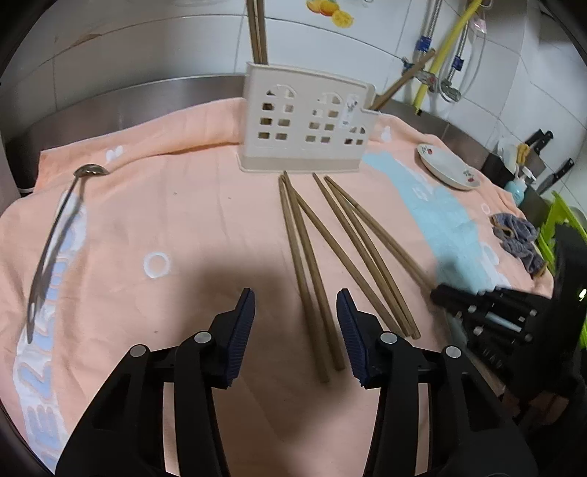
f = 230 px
Operator: How far off is point [314, 140] from whoever took this picture? Tell me briefly.
Robot: I'd estimate 28.0 cm.
Operator: Which has the lower depth value, point [265, 289] or point [221, 96]? Tell me briefly.
Robot: Point [265, 289] is closest.
Operator: Estimate the distance from the camera to point [315, 66]. Tell me briefly.
Robot: 32.6 cm, roughly.
Operator: camera to point [465, 145] distance pls
Tell me briefly.
Robot: Roughly 50.6 cm from the viewpoint.
Operator: Based on this photo, what's the distance between point [318, 295] and point [314, 140]? Tell me briefly.
Robot: 20.1 cm
